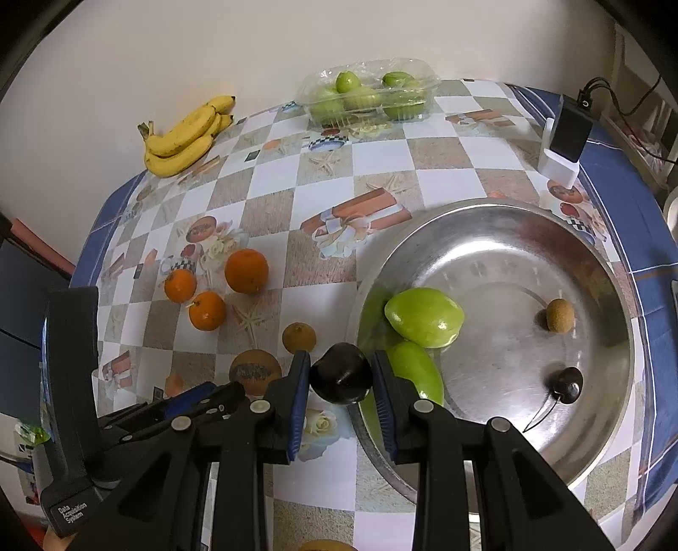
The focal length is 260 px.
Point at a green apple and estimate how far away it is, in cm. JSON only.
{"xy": [424, 316], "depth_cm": 15.6}
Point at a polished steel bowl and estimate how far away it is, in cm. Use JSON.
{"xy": [502, 259], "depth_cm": 18.3}
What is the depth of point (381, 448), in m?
0.132
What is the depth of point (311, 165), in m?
0.281
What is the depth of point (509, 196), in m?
0.204
